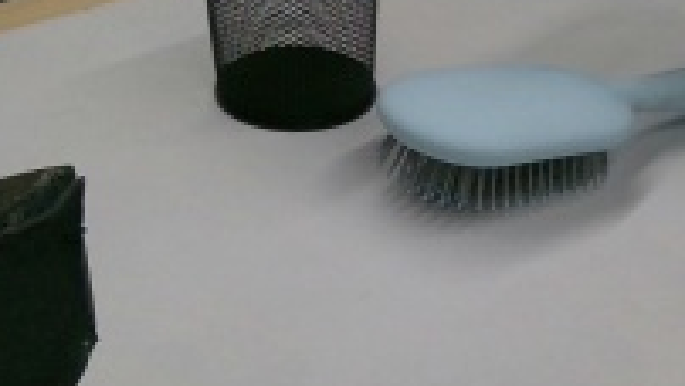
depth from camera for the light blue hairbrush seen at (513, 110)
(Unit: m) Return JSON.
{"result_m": 0.295}

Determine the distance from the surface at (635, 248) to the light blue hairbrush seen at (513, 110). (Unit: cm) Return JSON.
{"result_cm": 7.4}

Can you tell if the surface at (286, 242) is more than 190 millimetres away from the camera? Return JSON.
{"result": true}

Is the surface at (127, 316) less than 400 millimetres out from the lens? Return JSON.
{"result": true}

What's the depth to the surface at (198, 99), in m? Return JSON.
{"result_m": 0.381}

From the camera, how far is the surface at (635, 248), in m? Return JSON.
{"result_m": 0.288}

